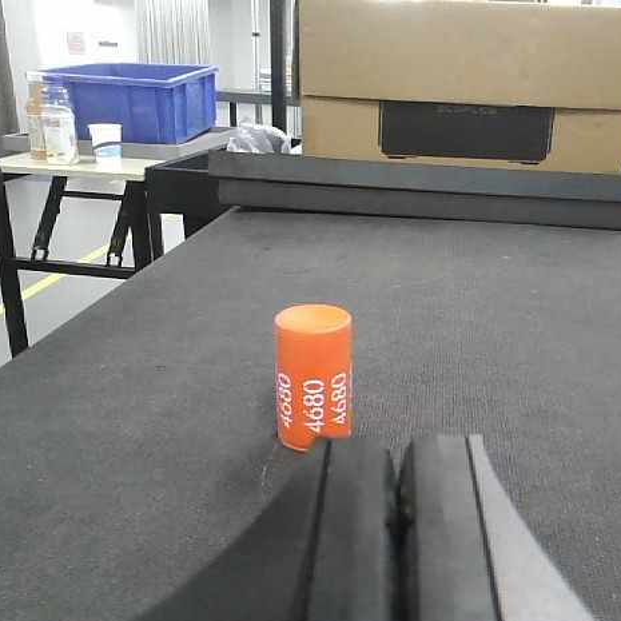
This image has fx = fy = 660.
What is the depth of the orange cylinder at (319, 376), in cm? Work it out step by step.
Physical size ≈ 4.2 cm
Edge pixels: (277, 378), (350, 376)
Size in the image = sqrt((350 - 277)^2 + (378 - 376)^2) = 73 px
Distance = focal length * physical size / size in the image = 660 * 4.2 / 73 = 38.0 cm
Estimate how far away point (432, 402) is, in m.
0.454
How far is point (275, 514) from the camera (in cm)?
8.9
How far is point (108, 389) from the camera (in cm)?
45.9
